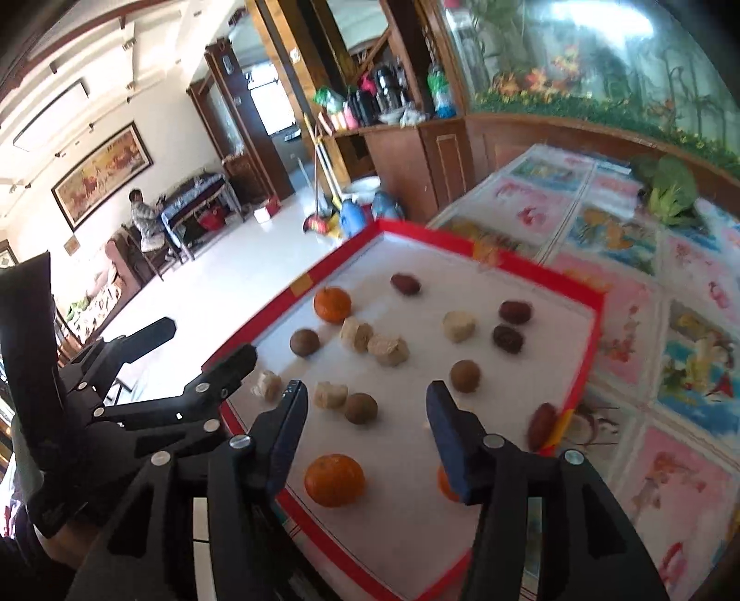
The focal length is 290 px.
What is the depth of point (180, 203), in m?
2.673
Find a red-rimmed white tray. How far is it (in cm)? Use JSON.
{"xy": [402, 541], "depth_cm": 12.4}
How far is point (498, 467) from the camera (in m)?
0.061
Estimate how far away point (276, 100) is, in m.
3.693
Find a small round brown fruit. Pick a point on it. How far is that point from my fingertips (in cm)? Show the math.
Where the fingertips would meet: pixel (369, 390), depth ~ 12.9 cm
Small round brown fruit: pixel (466, 372), depth ~ 17.1 cm
Forward = object depth - fingertip depth = 17.1 - 12.9 = 4.2 cm
Right of the fingertips ~ 6.2 cm
Down from the fingertips ~ 0.2 cm
Straight-line distance = sqrt(forward**2 + right**2 + down**2) = sqrt(4.2**2 + 6.2**2 + 0.2**2) = 7.5 cm
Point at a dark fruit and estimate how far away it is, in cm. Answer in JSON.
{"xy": [507, 339], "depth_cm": 18.7}
